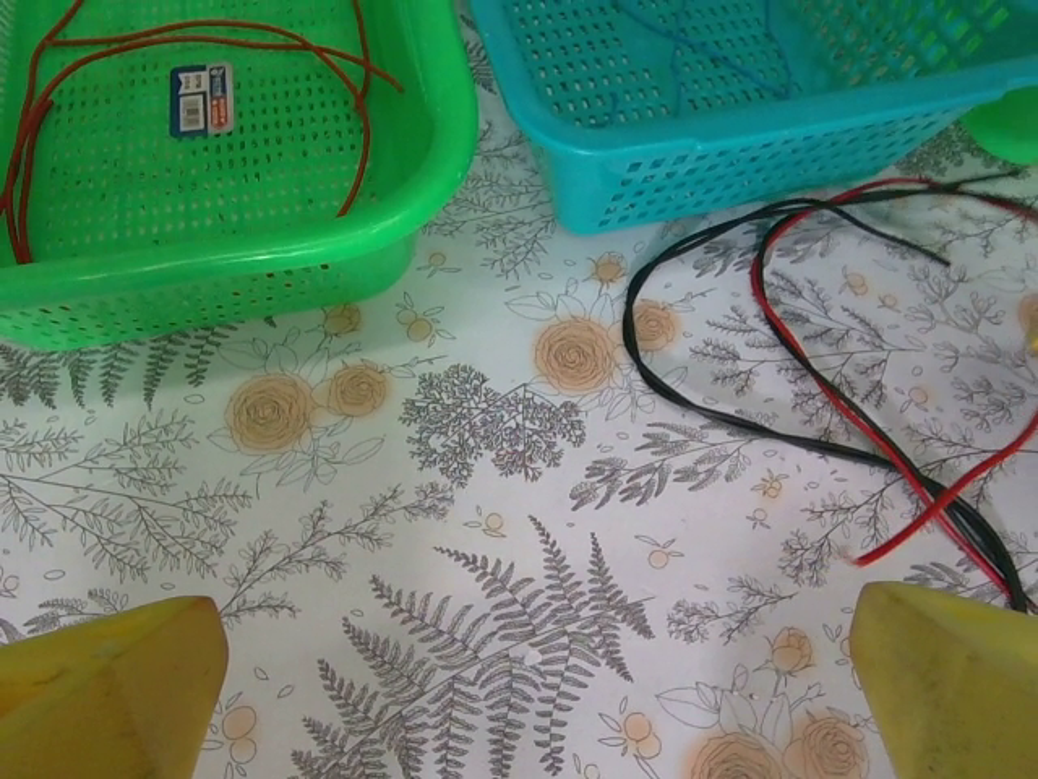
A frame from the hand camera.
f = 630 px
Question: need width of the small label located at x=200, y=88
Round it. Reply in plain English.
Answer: The small label located at x=200, y=88 measures 3 centimetres across.

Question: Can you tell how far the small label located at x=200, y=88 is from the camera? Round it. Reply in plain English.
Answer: The image puts the small label located at x=200, y=88 at a depth of 36 centimetres.

